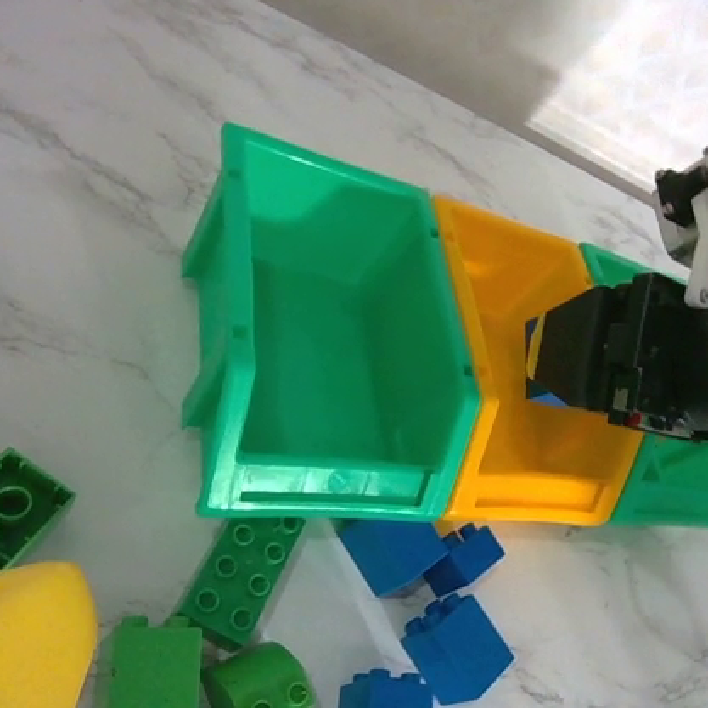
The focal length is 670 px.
<question>Disregarding distance from the camera, which is smaller: the green brick @ x=260, y=688 or the green plastic bin @ x=331, y=399?</question>
<answer>the green brick</answer>
<question>To get the orange bin @ x=532, y=449 over to the green plastic bin @ x=331, y=399, would it have to go right or left in the image?</question>
<answer>left</answer>
<question>relative to the green brick @ x=260, y=688, is the orange bin @ x=532, y=449 left or right in the picture?</question>
<answer>right</answer>
<question>Down or up: in the picture, where is the orange bin @ x=532, y=449 compared with the green brick @ x=260, y=688?</question>
<answer>up</answer>
<question>What vertical direction in the picture is the green plastic bin @ x=331, y=399 from the green brick @ x=260, y=688, up or down?</question>
<answer>up</answer>
